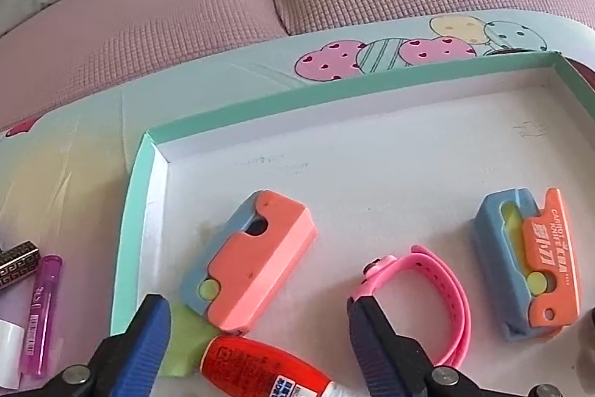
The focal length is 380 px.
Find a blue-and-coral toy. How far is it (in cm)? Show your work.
Pixel: (250, 261)
Opposite edges: (205, 319), (291, 199)
Span in the image = sqrt((291 - 205)^2 + (319 - 199)^2) = 148 px
Actual span: about 6.9 cm
Depth = focal length * actual span / span in the image = 380 * 6.9 / 148 = 17.7 cm
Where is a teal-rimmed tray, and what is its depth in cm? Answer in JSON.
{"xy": [134, 200], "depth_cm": 20.5}
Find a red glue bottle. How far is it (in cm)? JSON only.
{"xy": [274, 374], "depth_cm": 13.7}
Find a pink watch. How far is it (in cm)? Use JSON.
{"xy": [433, 292], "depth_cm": 15.5}
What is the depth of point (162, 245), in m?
0.212
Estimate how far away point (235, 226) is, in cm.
18.5
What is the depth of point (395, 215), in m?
0.184
